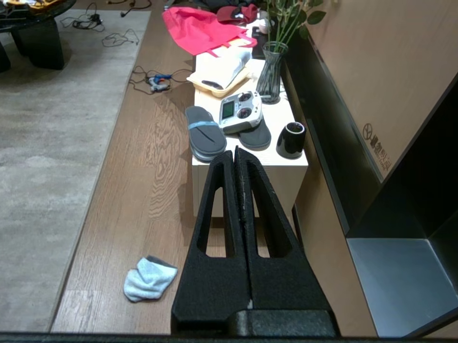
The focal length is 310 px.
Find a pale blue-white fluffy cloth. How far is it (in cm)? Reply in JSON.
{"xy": [148, 281], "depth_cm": 107.8}
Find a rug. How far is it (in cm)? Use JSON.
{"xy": [8, 131], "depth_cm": 166.3}
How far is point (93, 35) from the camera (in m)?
2.47
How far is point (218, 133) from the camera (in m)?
1.03
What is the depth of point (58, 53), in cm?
202.3
